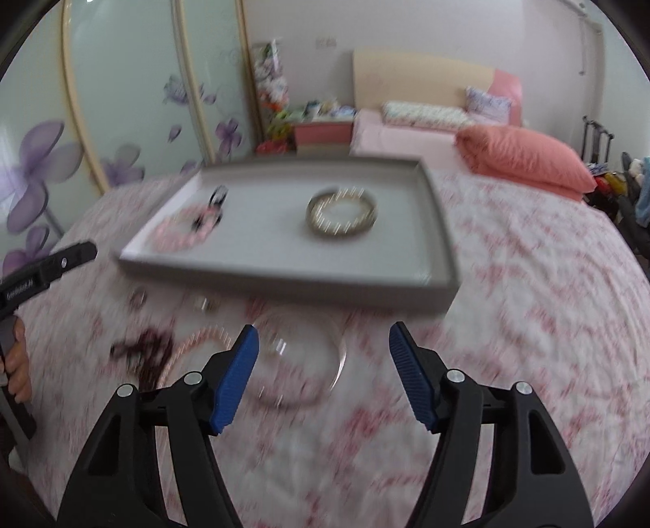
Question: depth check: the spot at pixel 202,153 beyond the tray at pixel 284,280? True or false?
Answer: true

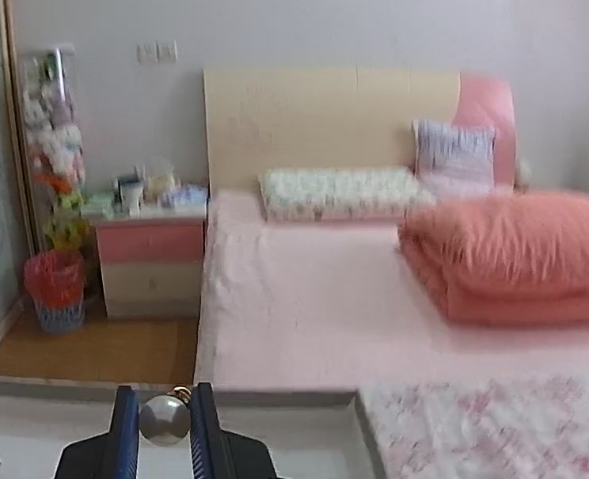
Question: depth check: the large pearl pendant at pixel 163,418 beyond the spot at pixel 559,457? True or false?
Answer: false

